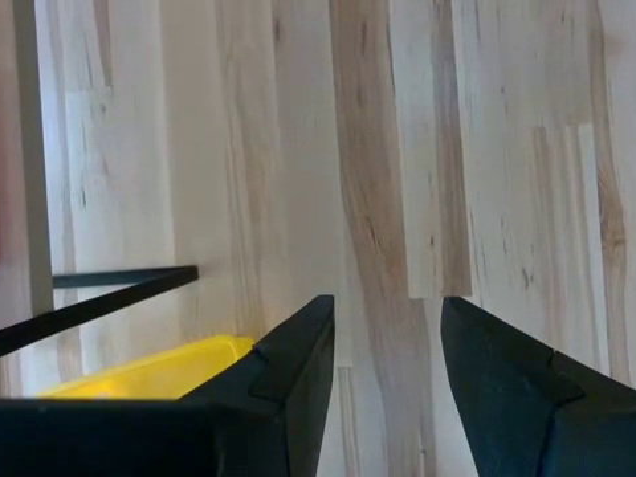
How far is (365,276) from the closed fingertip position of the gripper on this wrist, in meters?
0.207

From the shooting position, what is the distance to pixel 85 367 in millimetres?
365

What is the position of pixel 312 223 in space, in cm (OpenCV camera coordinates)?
(-0.4, -1.1, 32.3)

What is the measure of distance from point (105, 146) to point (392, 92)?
234 millimetres

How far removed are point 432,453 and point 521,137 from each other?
0.236m

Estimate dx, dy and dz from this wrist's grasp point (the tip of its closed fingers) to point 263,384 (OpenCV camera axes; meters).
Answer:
(-0.028, 0.001, -0.045)

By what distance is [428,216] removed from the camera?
30.4 cm

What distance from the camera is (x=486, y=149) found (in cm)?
29.5

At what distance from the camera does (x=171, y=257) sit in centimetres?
34.9

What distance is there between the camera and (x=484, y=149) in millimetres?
295

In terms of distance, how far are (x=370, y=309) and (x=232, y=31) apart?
23.7 cm

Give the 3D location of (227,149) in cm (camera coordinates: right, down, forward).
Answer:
(-6.9, -6.9, 33.8)

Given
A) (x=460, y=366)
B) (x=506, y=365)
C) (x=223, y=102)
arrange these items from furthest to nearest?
(x=223, y=102), (x=460, y=366), (x=506, y=365)

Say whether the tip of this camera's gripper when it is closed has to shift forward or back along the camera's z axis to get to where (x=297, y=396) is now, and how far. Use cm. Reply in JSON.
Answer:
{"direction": "back", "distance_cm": 4.3}

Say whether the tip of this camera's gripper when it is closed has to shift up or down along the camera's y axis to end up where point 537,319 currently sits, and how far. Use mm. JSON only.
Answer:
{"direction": "down", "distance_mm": 37}

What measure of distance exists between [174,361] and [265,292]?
91 mm

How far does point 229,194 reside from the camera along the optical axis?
13.30 inches

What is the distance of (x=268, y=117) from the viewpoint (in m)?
0.331

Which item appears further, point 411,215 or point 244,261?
point 244,261

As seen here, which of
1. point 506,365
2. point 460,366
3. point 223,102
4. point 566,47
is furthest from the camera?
point 223,102

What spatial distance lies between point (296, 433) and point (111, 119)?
1.178 ft

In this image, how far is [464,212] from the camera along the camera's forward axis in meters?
0.298

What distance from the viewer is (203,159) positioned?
0.343 meters

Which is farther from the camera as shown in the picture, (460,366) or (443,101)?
(443,101)

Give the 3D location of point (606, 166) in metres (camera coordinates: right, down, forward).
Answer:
(0.198, -0.050, 0.277)

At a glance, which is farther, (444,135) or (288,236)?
(288,236)

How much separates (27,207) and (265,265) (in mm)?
161
